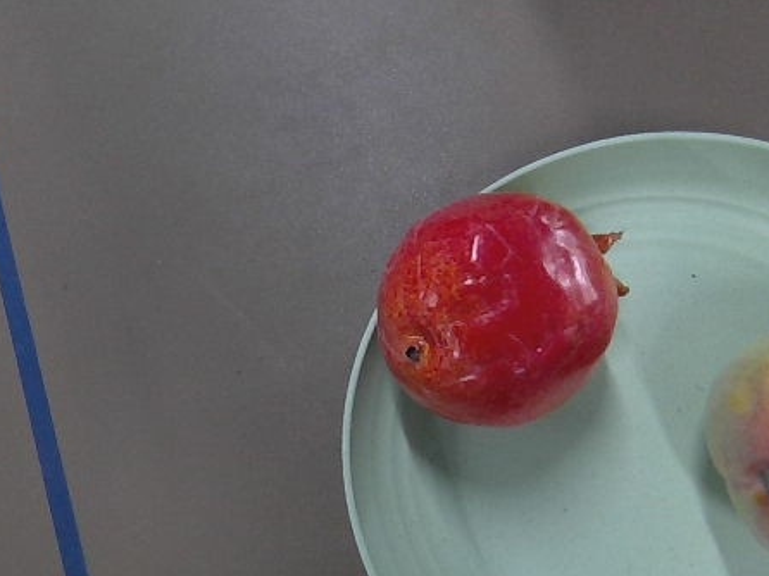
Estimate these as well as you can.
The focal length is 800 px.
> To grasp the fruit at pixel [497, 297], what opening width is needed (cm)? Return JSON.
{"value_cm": 7.3}
